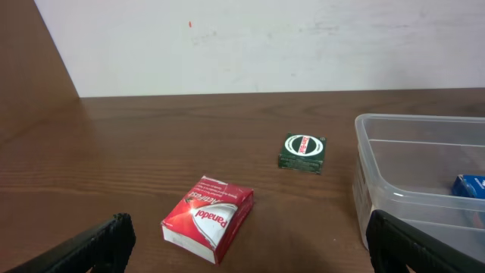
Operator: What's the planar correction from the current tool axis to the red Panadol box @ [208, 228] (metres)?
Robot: Shift 0.035m left and 0.119m down.
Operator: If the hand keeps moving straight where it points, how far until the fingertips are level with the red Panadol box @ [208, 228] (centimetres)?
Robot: 11.1cm along the approach axis.
